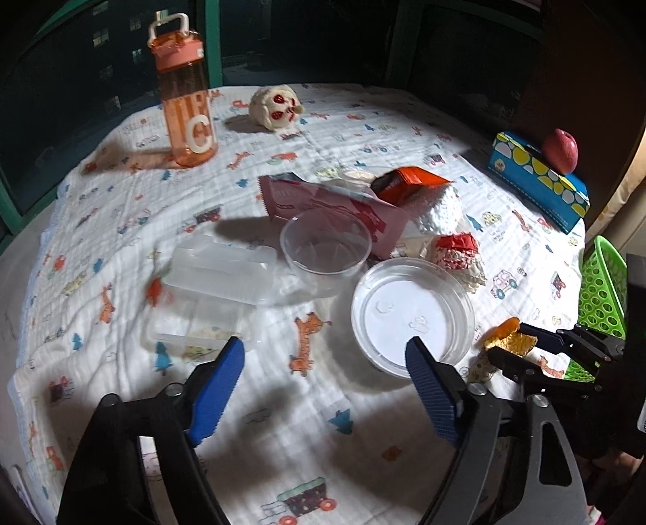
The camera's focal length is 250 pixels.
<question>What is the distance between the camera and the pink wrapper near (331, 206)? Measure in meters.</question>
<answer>0.186 metres</answer>
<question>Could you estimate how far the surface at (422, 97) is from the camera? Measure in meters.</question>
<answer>0.649 metres</answer>
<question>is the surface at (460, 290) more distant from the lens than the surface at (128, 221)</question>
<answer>nope</answer>
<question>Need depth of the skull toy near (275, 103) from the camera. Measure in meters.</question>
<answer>0.332 metres</answer>
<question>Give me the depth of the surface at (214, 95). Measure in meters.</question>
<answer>0.401 metres</answer>
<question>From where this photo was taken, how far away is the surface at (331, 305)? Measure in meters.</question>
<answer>0.199 metres</answer>
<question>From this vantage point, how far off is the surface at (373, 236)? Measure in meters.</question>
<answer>0.199 metres</answer>
